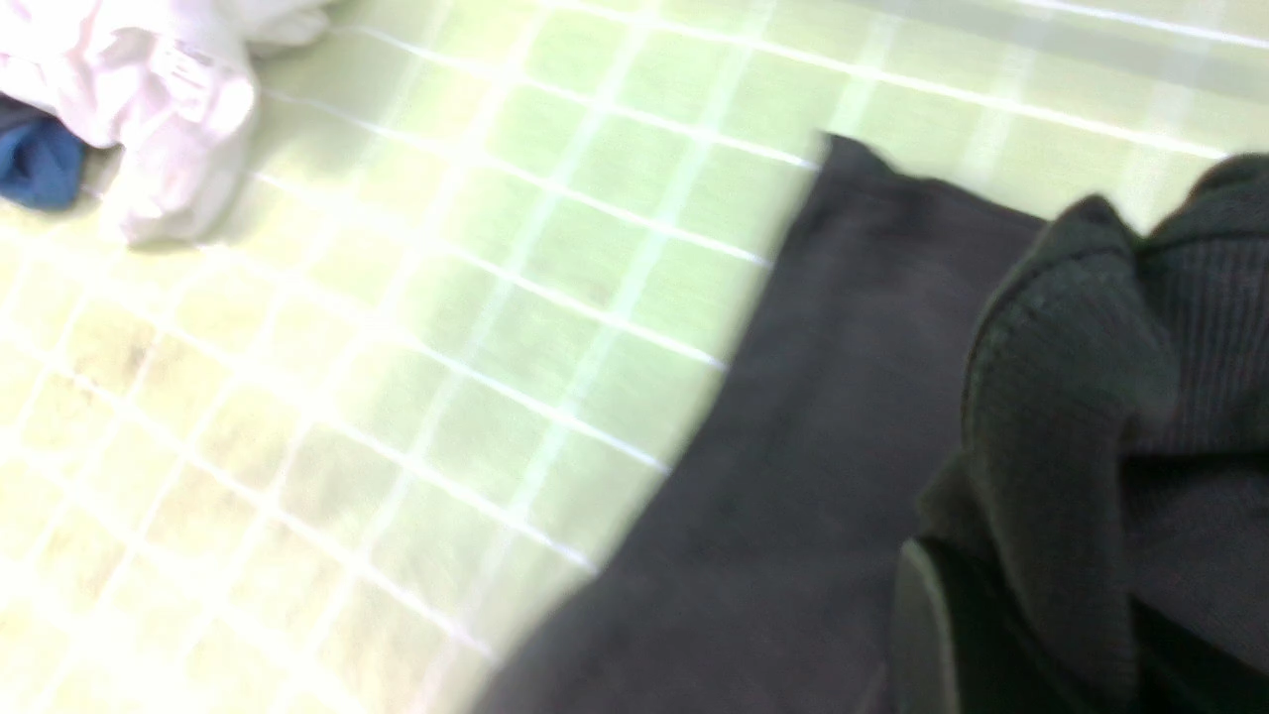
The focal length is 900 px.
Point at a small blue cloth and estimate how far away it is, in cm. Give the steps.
Pixel: (41, 164)
Edge pixels: (43, 112), (43, 210)
Size in pixels = 210 − 112 = 98 px
Physical size ≈ 4.8 cm
Depth = focal length × physical size / size in pixels = 900 × 4.8 / 98 = 44.1 cm
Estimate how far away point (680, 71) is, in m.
0.357
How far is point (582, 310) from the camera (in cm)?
33.8
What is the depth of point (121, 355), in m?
0.411
